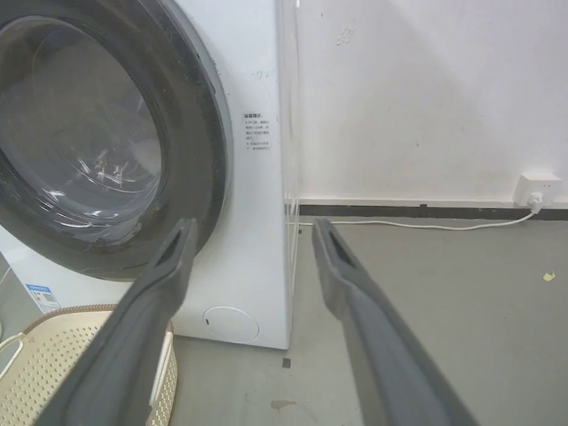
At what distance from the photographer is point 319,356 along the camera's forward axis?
1.986 feet

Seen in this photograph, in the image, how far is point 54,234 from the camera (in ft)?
1.436

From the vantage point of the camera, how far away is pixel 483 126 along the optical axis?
2.763ft

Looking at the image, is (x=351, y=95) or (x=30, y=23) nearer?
(x=30, y=23)

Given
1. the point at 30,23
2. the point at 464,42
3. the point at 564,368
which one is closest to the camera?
the point at 30,23

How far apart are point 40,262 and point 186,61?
54.2 centimetres

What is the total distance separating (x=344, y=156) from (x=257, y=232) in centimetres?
56.1

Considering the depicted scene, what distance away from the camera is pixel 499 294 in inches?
28.77

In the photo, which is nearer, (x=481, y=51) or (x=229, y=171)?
(x=229, y=171)

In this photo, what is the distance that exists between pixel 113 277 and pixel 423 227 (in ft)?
2.869

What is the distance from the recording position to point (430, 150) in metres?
0.877

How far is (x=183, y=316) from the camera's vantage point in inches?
22.05

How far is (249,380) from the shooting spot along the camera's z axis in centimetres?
56.3

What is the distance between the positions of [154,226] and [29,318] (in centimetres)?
61.5

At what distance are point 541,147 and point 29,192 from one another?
4.034ft

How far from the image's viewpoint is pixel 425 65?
2.521ft

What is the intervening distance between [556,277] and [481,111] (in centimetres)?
45.8

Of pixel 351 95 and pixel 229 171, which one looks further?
pixel 351 95

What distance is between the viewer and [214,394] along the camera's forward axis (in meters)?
0.538

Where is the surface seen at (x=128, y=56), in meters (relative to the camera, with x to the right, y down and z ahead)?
(-0.164, -0.166, 0.283)

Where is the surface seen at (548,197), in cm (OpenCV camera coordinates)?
(75.7, -4.4, 89.9)

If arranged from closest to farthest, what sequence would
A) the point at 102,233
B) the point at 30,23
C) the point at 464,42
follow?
1. the point at 30,23
2. the point at 102,233
3. the point at 464,42

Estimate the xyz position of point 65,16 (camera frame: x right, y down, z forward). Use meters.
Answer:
(-0.238, -0.217, 0.279)
